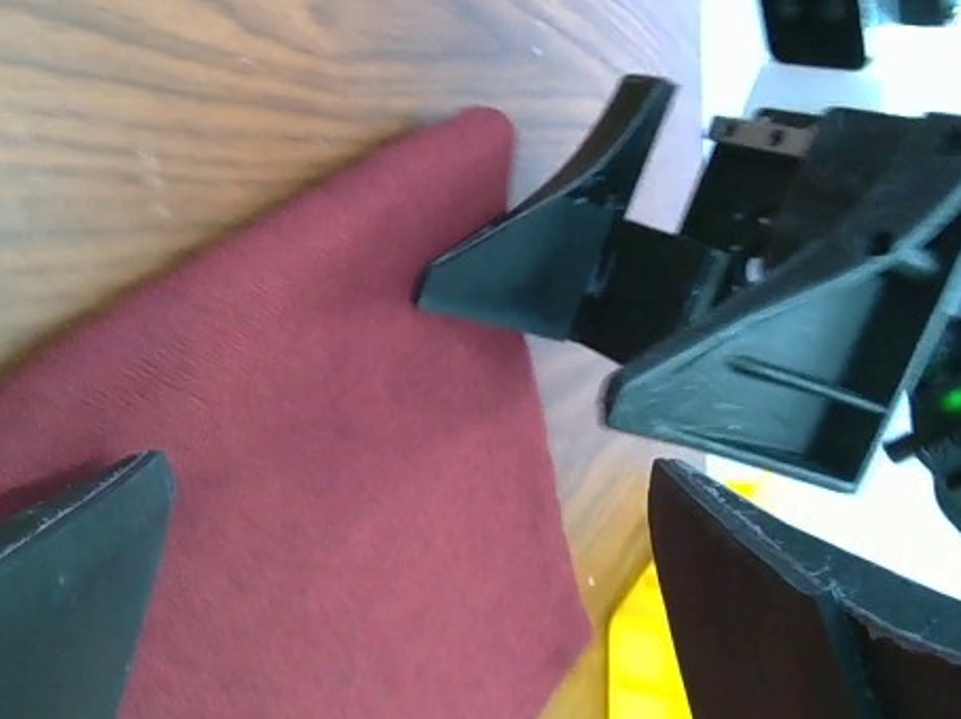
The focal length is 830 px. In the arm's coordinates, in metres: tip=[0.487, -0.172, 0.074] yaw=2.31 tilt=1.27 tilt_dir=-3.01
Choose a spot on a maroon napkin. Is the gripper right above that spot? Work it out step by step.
Maroon napkin: at (365, 622)
Where the gripper would land: (180, 461)
Error right in the image ≈ 0.076 m
Error up in the image ≈ -0.053 m
Image right, in the arm's axes = (cos(yaw), sin(yaw)) = (cos(2.31), sin(2.31)) = (-0.674, 0.739)
Image up, in the arm's axes = (-sin(yaw), cos(yaw)) = (-0.739, -0.674)
Move = error right × image right + error up × image up = 0.076 × (-0.674, 0.739) + (-0.053) × (-0.739, -0.674) = (-0.012, 0.092) m
Goal = tip + move = (0.487, -0.172) + (-0.012, 0.092) = (0.475, -0.080) m
Length of the move = √((-0.012)² + 0.092²) = 0.093 m
Lined up (within 0.02 m)? 0.093 ≥ 0.02, so no
